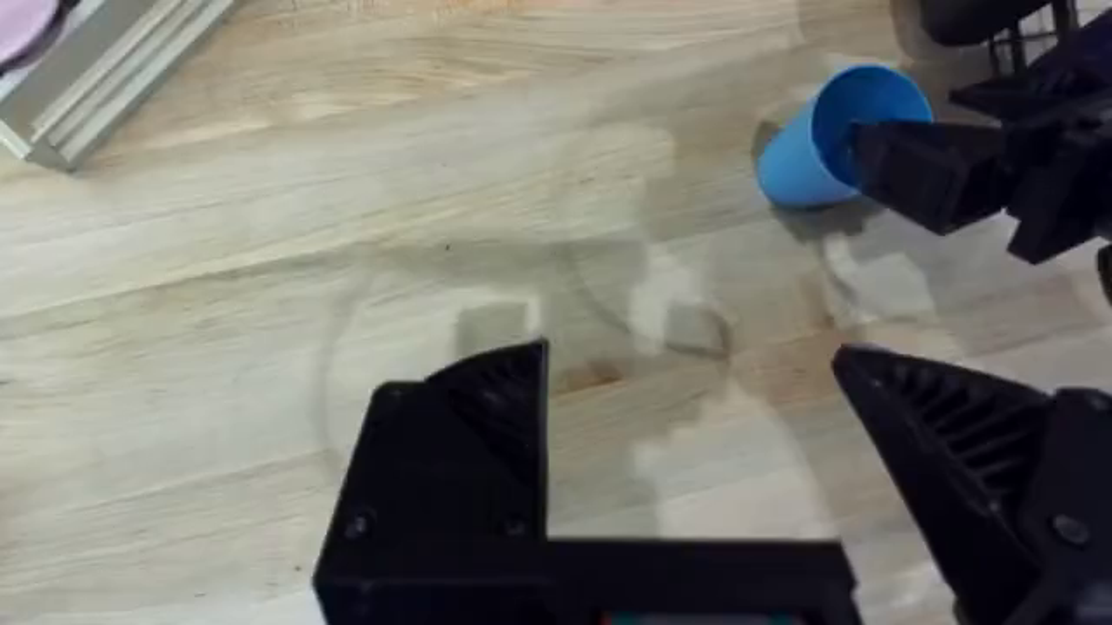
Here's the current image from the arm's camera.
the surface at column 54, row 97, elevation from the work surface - 0.027 m.
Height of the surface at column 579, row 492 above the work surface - 0.000 m.
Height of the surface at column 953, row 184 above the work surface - 0.182 m.
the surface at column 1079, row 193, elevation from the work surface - 0.198 m.
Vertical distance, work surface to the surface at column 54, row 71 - 0.034 m.
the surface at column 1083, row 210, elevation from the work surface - 0.191 m.
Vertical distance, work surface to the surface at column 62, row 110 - 0.025 m.
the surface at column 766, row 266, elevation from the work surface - 0.000 m.
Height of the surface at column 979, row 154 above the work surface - 0.186 m.
